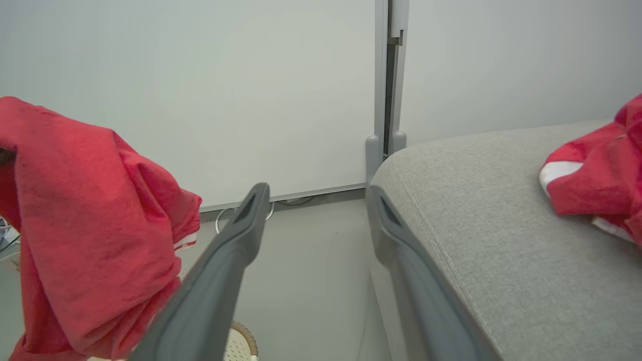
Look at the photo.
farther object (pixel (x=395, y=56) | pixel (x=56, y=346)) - pixel (x=395, y=56)
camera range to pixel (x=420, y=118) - 69.2 centimetres
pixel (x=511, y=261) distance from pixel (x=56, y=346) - 34.3 centimetres
